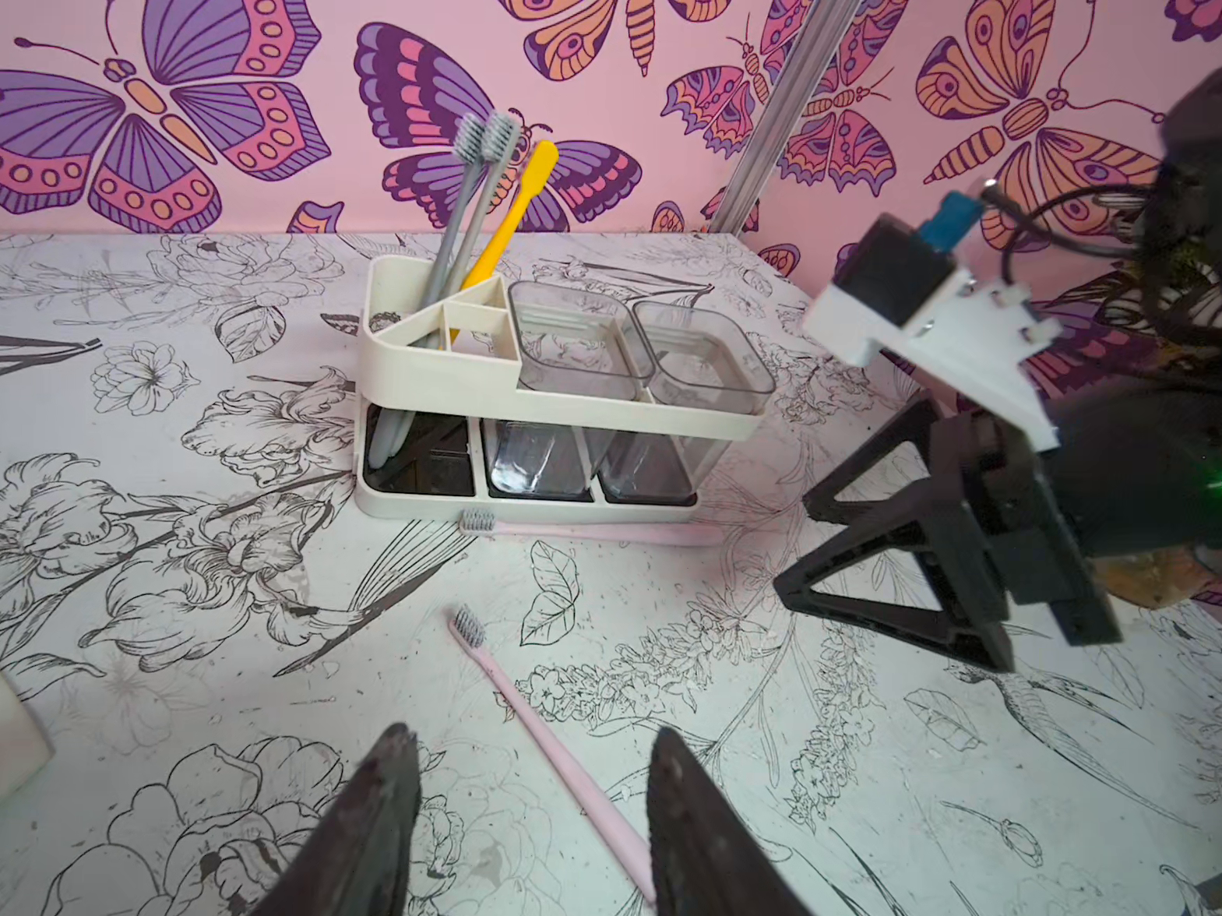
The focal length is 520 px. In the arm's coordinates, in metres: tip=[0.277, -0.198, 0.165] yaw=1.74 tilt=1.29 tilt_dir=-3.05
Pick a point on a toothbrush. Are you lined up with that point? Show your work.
Toothbrush: pixel (478, 520)
Spot straight below the gripper: (433, 907)
Error right in the image ≈ 0.003 m
Error up in the image ≈ 0.170 m
Image right, in the arm's axes = (cos(yaw), sin(yaw)) = (cos(1.74), sin(1.74)) = (-0.168, 0.986)
Image up, in the arm's axes = (-sin(yaw), cos(yaw)) = (-0.986, -0.168)
Move = error right · image right + error up · image up = 0.003 · (-0.168, 0.986) + 0.170 · (-0.986, -0.168) = (-0.168, -0.026) m
New position = tip + move = (0.277, -0.198) + (-0.168, -0.026) = (0.109, -0.224) m
Length of the move = √((-0.168)² + (-0.026)²) = 0.170 m
Lined up (within 0.02 m)? 0.170 ≥ 0.02, so no
